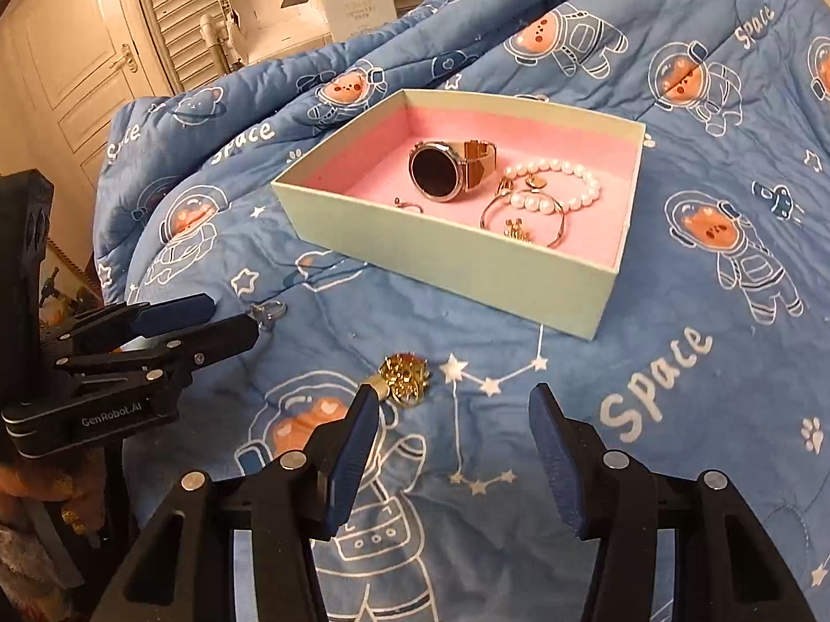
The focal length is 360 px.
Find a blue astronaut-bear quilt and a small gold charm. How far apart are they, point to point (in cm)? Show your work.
Blue astronaut-bear quilt: pixel (757, 328), depth ≈ 14.3 cm
Small gold charm: pixel (406, 373), depth ≈ 15.1 cm
Offset in the image plane ≈ 18.9 cm
Depth offset = 15.1 − 14.3 = 0.8 cm
Straight-line distance = √(offset in the image plane² + depth offset²) = √(18.9² + 0.8²) = 18.9 cm
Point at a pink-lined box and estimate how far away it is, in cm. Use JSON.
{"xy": [547, 279], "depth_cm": 14.1}
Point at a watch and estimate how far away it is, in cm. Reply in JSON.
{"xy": [441, 169], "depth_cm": 21.8}
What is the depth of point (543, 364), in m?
0.155
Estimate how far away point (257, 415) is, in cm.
14.8
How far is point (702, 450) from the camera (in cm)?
11.6
